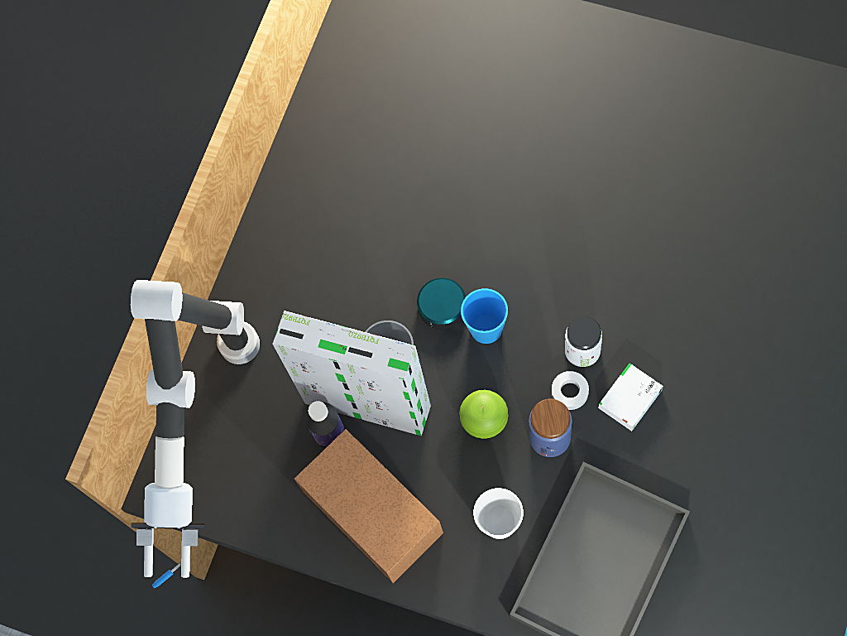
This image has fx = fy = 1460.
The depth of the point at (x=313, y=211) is 2.62 m.
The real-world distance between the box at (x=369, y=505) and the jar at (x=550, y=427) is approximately 0.31 m.
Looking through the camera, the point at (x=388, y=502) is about 2.33 m away.
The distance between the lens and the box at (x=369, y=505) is 2.33 m.
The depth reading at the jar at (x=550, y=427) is 2.32 m.
